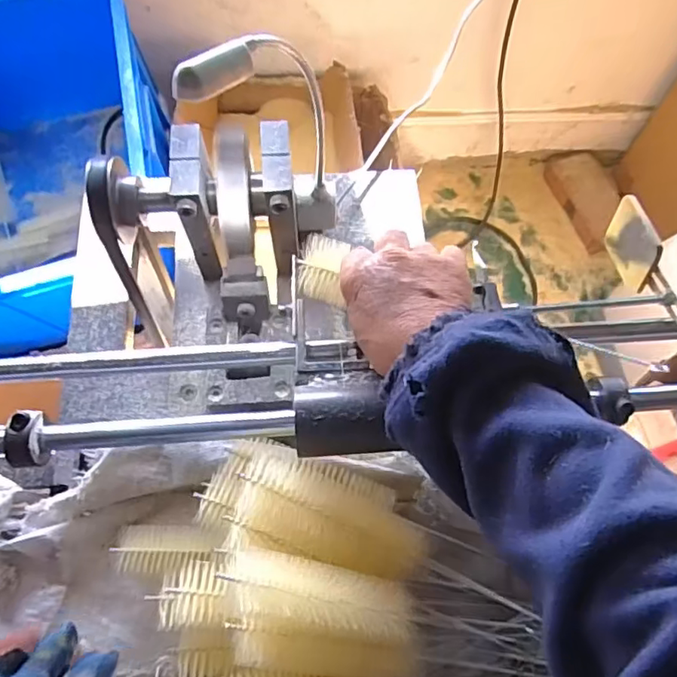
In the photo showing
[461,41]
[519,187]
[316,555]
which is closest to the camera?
[316,555]

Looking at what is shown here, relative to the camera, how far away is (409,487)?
1.339 ft

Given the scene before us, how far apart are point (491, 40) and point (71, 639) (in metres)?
1.101

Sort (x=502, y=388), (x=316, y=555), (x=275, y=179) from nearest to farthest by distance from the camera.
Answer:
(x=502, y=388) < (x=316, y=555) < (x=275, y=179)

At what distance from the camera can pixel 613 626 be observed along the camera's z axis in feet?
0.763

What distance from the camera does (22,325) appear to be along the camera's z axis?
0.837 m

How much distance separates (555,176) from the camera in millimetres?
1377

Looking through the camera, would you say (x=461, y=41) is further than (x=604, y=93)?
No

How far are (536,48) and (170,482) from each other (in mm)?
1068

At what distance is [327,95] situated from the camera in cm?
102.0

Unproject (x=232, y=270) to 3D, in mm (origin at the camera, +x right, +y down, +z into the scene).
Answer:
(-80, -52, 437)

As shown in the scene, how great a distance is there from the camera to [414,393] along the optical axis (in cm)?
29.1

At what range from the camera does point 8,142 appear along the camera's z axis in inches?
38.41

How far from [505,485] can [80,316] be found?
391 mm

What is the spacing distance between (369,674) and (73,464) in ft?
0.866

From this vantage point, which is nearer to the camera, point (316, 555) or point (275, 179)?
point (316, 555)

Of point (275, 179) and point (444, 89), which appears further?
point (444, 89)

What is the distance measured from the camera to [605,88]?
3.956 ft

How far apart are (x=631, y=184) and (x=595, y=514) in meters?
1.190

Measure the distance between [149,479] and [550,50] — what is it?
109.6cm

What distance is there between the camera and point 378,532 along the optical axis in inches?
13.67

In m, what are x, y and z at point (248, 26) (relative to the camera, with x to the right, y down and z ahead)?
(-0.154, -0.534, 0.984)

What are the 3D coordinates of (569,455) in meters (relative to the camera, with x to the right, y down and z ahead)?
(0.106, 0.054, 0.265)
